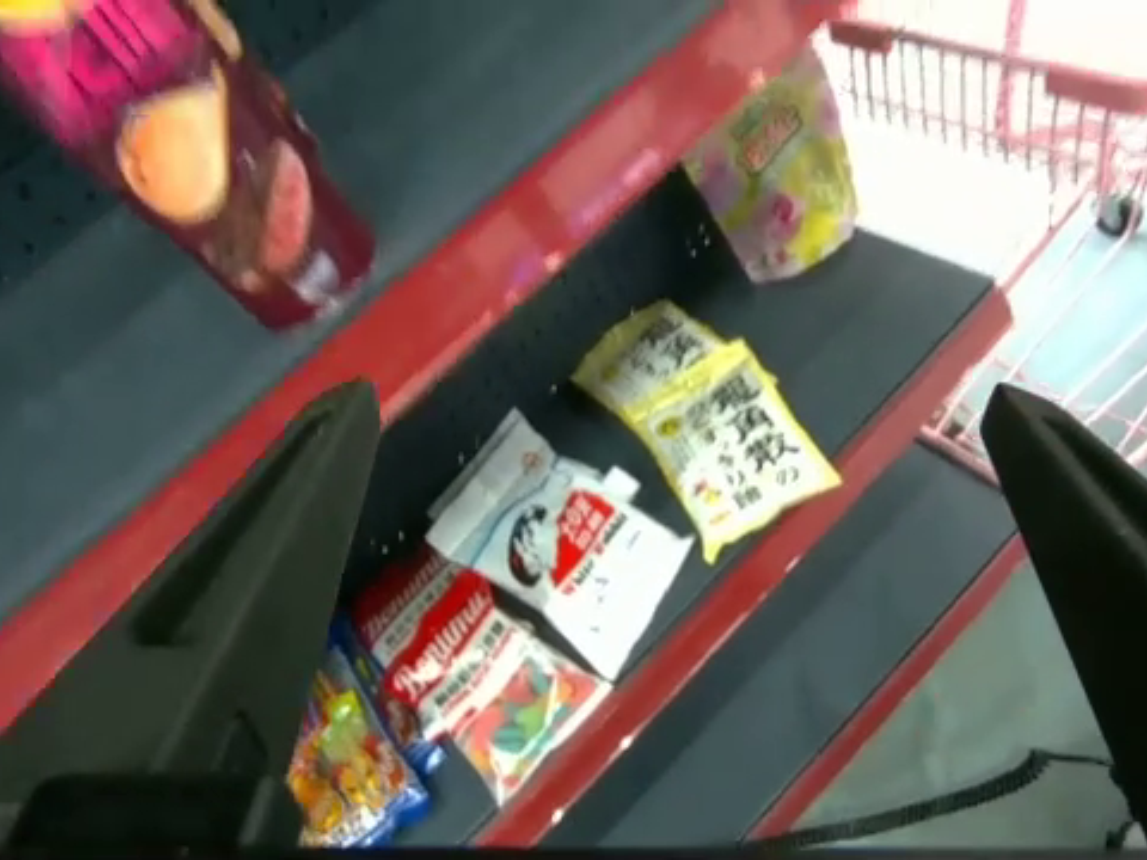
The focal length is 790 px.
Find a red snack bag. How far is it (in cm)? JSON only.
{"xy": [498, 693], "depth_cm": 65.5}
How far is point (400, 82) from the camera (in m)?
0.45
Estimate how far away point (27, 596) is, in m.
0.31
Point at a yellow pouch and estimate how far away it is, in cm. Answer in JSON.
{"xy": [741, 462], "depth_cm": 69.4}
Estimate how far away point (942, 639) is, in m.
0.99
